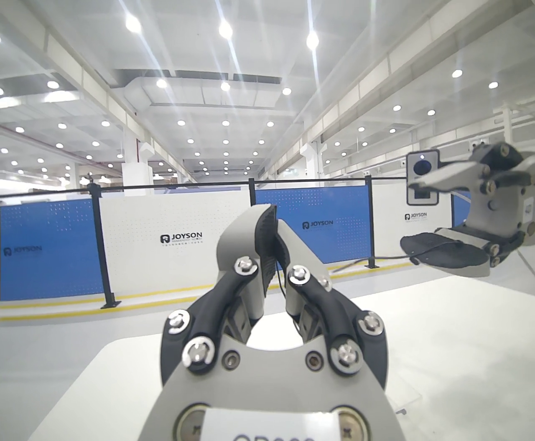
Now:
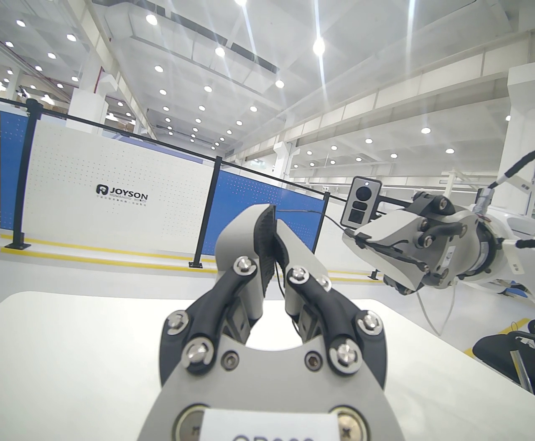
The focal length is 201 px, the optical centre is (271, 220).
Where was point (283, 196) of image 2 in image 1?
[323, 195]
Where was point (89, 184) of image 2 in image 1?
[154, 237]
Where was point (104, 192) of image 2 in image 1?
[167, 240]
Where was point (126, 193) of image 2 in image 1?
[184, 236]
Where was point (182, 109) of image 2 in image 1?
[210, 148]
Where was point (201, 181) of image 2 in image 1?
[242, 205]
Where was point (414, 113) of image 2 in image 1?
[437, 62]
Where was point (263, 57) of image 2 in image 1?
[264, 74]
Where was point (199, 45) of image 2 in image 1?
[206, 88]
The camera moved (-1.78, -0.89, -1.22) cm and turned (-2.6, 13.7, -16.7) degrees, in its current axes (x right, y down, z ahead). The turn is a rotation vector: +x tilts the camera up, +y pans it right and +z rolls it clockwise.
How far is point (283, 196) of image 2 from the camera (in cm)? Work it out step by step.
Same point in image 1: (323, 195)
Lens distortion: small
With the camera's turn undone = (323, 195) rotated by (2.6, -13.7, 16.7) degrees = (281, 196)
Parallax in x = 281 - 283 = -2 px, too small to triangulate
Estimated depth ≈ 241.5 cm
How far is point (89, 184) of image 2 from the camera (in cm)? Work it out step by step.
Same point in image 1: (154, 237)
Lens distortion: too large to triangulate
Estimated depth ≈ 160.0 cm
